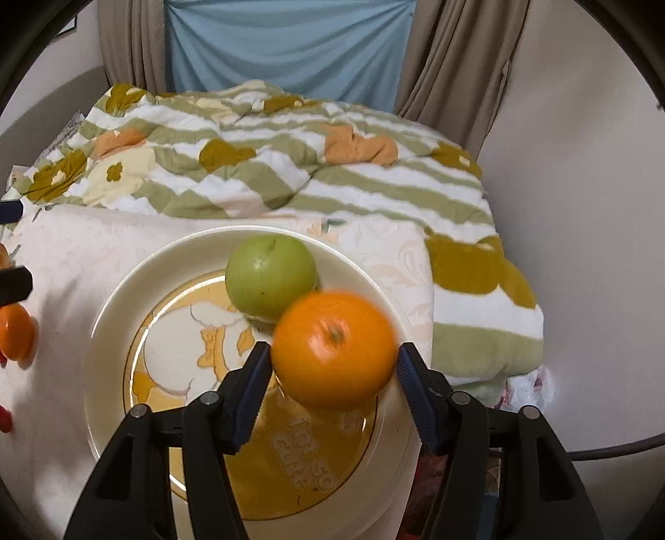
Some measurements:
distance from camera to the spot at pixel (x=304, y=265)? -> approx. 0.136 metres
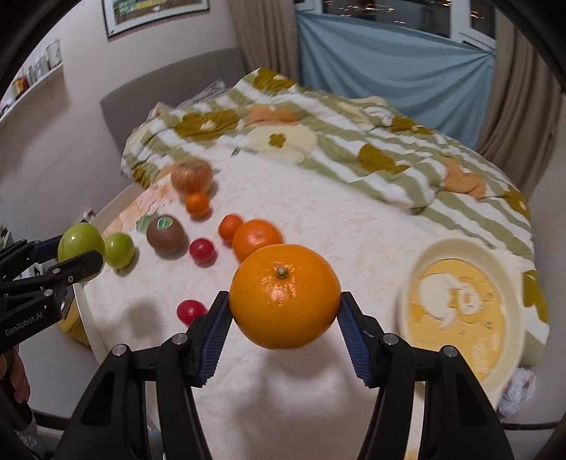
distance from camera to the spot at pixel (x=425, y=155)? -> approx. 0.647 metres
